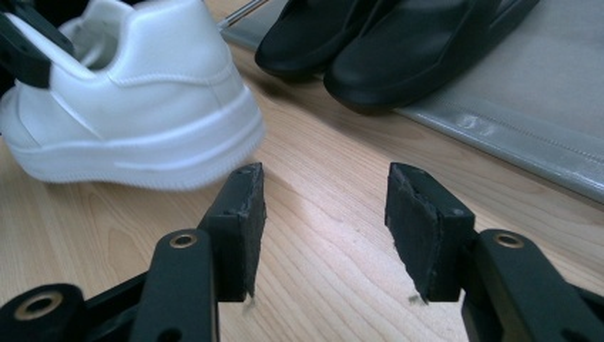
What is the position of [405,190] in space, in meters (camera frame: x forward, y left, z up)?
(0.089, -0.030, -0.006)

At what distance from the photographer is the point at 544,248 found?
6.82 inches

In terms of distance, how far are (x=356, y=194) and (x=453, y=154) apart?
3.00 inches

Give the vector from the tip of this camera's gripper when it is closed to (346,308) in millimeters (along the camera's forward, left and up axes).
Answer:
(67, -18, -74)

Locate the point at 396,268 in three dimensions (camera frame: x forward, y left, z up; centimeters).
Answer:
(18.6, -5.8, -5.9)

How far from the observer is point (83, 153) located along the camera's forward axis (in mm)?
196

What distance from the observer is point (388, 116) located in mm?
261

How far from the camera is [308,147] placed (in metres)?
0.262

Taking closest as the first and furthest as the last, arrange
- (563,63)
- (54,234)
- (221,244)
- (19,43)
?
(221,244) → (19,43) → (563,63) → (54,234)

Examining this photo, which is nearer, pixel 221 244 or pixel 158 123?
pixel 221 244

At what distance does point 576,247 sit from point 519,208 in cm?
3.2

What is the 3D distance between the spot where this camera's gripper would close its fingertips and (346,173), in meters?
0.127

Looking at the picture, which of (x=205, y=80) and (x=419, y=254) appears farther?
(x=205, y=80)

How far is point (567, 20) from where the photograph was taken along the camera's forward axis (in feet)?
0.895

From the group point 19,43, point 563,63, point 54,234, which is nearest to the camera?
point 19,43

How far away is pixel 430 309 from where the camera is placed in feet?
0.554

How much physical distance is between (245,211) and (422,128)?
20.7cm

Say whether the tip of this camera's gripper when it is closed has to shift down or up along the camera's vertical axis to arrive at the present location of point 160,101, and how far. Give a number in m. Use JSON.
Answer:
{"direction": "up", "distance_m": 0.046}

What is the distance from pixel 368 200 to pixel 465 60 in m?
0.139

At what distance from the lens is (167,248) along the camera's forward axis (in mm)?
66

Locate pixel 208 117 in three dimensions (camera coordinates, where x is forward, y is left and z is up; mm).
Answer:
(186, 56, 32)

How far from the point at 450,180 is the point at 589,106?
11.2 cm

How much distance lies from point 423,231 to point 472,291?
0.016 m

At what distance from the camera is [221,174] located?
200mm

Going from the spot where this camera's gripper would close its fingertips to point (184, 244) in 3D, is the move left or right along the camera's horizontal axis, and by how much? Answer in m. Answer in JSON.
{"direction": "left", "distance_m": 0.035}

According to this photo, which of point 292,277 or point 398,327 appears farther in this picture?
point 292,277

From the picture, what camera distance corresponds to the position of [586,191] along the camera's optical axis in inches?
7.22
